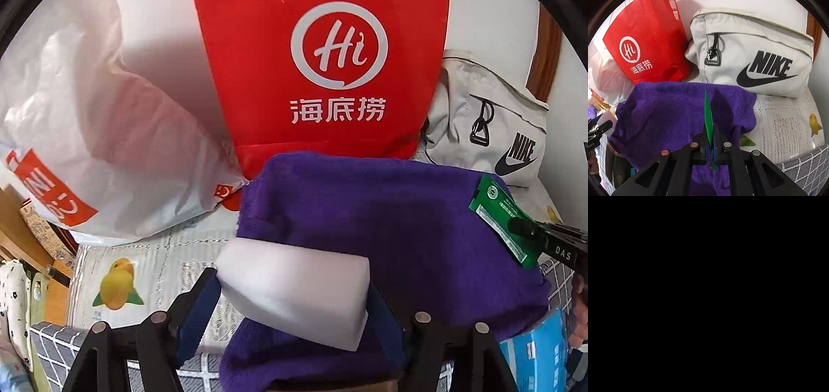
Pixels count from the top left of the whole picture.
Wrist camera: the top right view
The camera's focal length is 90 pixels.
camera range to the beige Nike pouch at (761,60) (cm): 13.1
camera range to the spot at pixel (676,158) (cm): 6.1
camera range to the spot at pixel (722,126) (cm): 15.6
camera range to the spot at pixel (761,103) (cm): 18.0
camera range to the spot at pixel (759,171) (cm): 4.2
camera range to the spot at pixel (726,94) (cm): 16.8
